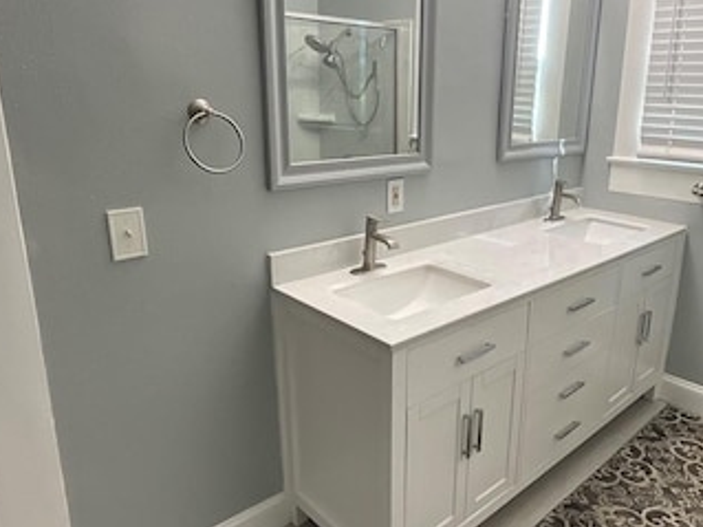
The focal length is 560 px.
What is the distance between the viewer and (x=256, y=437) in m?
1.77

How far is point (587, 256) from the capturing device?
1.84 m

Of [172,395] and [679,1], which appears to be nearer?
[172,395]

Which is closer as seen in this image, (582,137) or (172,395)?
(172,395)

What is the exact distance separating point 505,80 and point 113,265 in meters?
1.49

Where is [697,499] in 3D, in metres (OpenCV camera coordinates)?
(1.21, 0.82, 1.85)

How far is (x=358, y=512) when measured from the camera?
158 centimetres

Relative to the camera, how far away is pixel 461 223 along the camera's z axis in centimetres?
210

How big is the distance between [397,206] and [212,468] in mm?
973

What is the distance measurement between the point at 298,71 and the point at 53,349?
91 cm

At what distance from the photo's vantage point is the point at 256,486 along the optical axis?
1810 mm

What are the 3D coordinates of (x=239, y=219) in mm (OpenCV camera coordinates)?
(-286, -122, 1567)

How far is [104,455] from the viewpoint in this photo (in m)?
1.51

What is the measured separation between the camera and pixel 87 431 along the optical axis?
148 cm

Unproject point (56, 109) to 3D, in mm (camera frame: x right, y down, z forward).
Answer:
(-602, -326, 1265)

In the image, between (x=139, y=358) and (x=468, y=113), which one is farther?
(x=468, y=113)

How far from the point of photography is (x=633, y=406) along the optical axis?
94.1 inches

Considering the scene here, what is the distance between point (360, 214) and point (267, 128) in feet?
1.39

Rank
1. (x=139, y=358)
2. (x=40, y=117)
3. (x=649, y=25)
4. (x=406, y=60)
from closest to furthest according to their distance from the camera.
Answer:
(x=40, y=117) → (x=139, y=358) → (x=406, y=60) → (x=649, y=25)

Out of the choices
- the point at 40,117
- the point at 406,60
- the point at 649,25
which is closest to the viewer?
the point at 40,117

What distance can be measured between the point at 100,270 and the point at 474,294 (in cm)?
94

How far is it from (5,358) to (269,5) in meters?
1.01

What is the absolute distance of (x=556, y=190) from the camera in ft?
7.61
